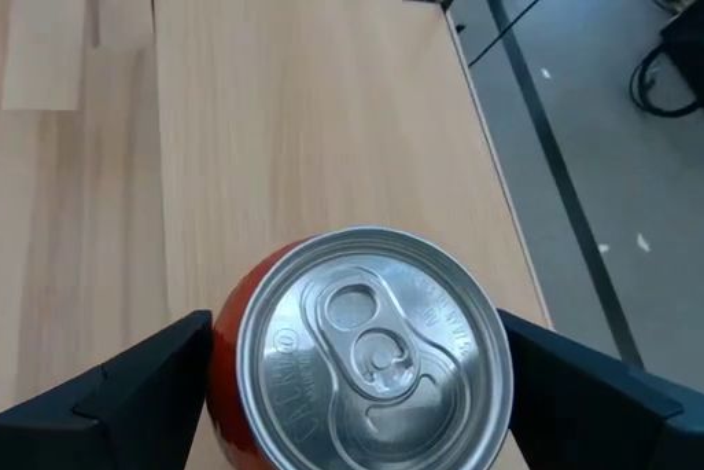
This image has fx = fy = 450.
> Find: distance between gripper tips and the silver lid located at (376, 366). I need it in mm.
24 mm
